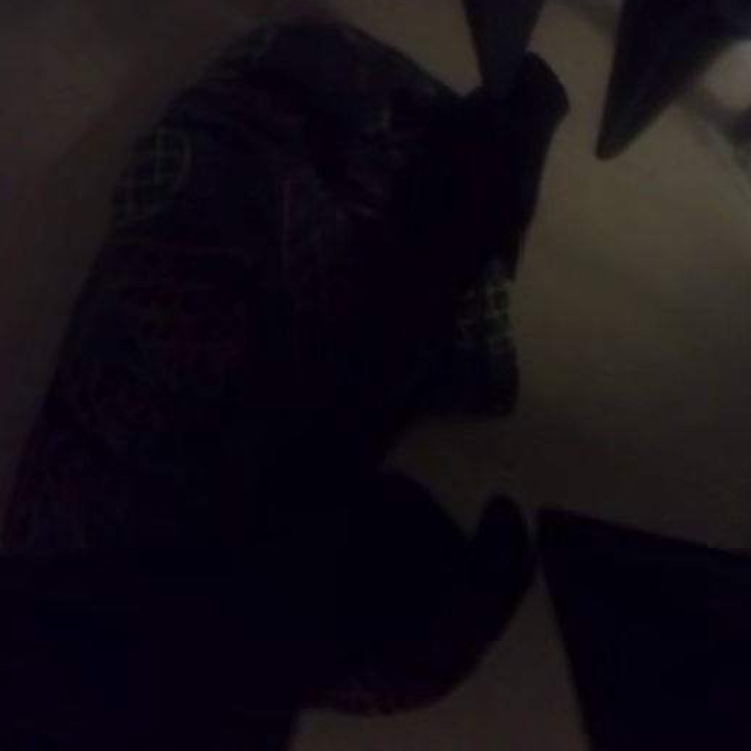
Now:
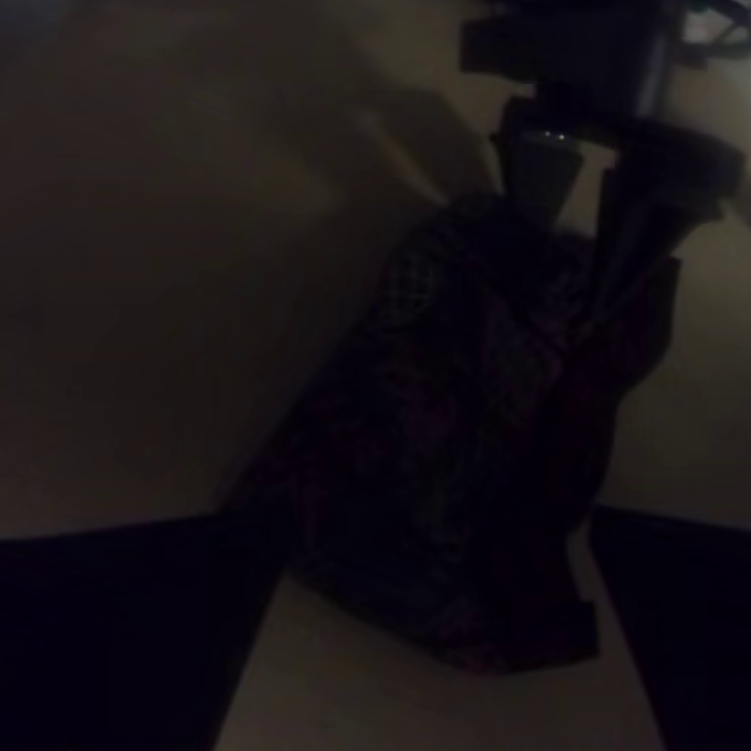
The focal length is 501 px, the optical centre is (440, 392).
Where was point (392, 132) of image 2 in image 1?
[172, 28]
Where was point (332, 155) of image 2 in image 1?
[96, 72]
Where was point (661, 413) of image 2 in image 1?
[589, 305]
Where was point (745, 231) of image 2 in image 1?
hidden
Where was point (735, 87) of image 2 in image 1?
out of view
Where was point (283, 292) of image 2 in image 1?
[33, 252]
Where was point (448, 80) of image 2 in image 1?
out of view
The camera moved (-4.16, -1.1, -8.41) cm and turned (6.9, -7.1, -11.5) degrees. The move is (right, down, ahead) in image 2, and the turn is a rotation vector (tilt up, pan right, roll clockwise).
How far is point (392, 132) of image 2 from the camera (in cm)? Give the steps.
In image 1: (172, 28)
Lens distortion: too large to triangulate
Depth ≈ 28.8 cm
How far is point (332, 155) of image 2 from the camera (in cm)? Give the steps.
In image 1: (96, 72)
Lens distortion: too large to triangulate
Depth ≈ 27.0 cm
